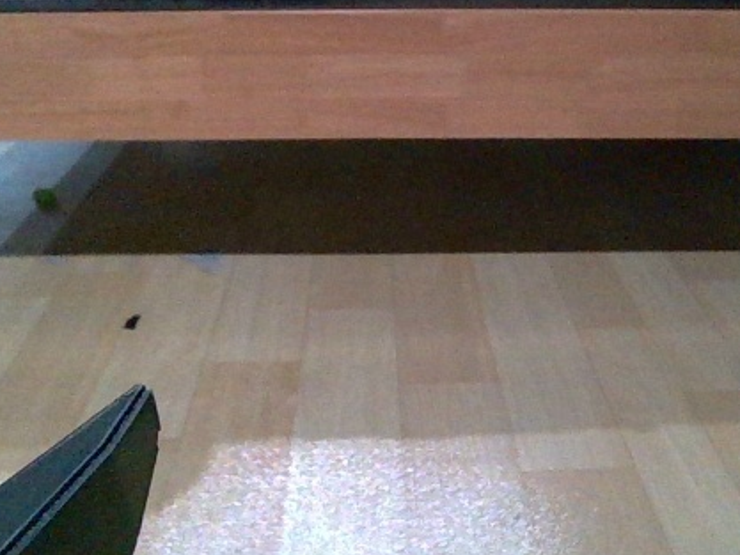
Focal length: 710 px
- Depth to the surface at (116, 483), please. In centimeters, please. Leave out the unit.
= 8.9
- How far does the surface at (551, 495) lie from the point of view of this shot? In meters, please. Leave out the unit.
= 0.768
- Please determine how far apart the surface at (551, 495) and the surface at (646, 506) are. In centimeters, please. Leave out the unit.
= 10.1
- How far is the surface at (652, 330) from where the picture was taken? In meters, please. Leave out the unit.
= 0.999
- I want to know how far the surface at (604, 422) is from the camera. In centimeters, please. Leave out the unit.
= 86.2
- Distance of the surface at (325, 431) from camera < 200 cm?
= Yes
